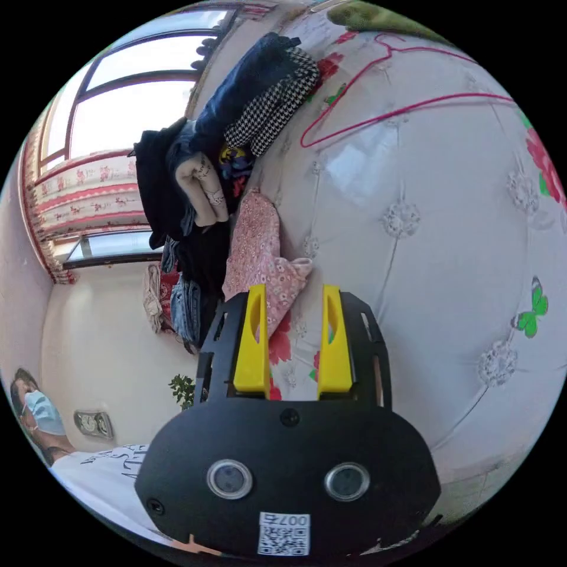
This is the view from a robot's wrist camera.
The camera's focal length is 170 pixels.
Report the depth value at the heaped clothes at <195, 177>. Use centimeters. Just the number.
34.4
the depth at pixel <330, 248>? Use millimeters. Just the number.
174
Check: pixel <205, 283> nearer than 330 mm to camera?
No
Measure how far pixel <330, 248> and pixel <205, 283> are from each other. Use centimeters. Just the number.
67.1
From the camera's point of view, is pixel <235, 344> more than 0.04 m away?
Yes
